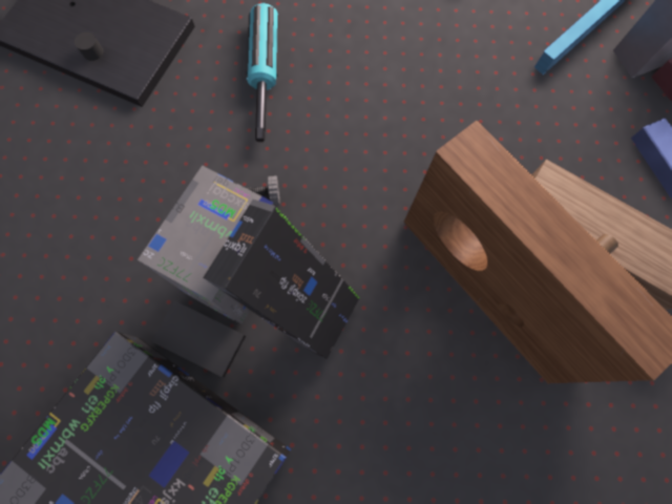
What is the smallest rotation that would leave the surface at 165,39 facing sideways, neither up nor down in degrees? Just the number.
90

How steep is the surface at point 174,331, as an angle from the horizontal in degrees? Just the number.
0

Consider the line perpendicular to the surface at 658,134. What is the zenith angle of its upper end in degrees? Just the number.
0

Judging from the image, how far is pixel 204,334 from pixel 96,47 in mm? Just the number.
267

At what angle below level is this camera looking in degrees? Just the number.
74

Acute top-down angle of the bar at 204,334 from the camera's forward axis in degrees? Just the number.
69

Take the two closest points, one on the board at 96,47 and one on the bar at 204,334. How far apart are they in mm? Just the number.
181

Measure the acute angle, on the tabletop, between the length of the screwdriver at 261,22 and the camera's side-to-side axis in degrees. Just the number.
89

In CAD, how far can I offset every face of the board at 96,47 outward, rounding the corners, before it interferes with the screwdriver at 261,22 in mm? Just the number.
52

